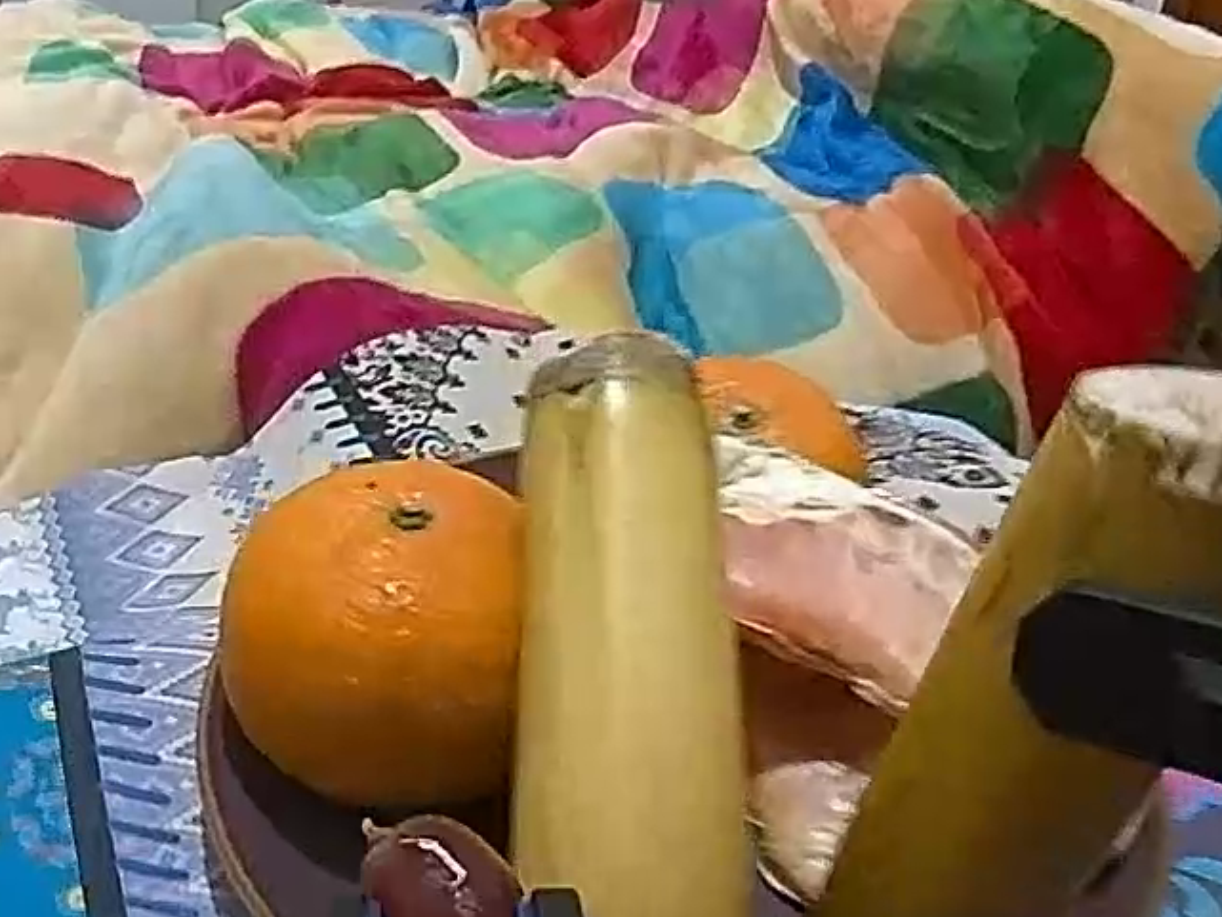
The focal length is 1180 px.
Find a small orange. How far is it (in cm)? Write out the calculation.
Location: (372, 611)
Edges: (356, 805), (384, 463)
Span in the image = √((384 − 356)² + (805 − 463)²) = 343 px
Actual span ≈ 6.0 cm
Depth = focal length × actual span / span in the image = 1180 × 6.0 / 343 = 20.6 cm
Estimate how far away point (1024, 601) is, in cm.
13.2
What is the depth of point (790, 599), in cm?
20.9
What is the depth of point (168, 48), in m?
0.833
